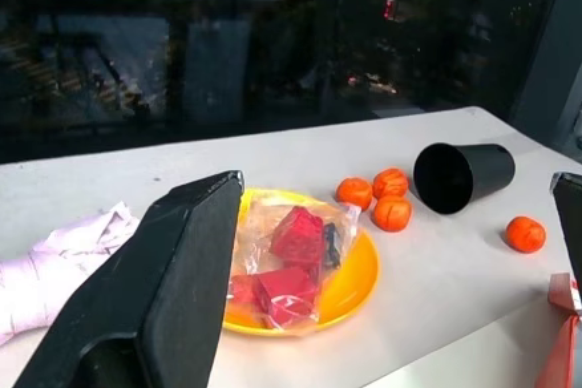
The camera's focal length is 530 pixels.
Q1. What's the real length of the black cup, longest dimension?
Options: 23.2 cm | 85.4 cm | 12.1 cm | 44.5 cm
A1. 12.1 cm

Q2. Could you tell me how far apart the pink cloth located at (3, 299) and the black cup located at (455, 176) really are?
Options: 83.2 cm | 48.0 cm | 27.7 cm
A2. 48.0 cm

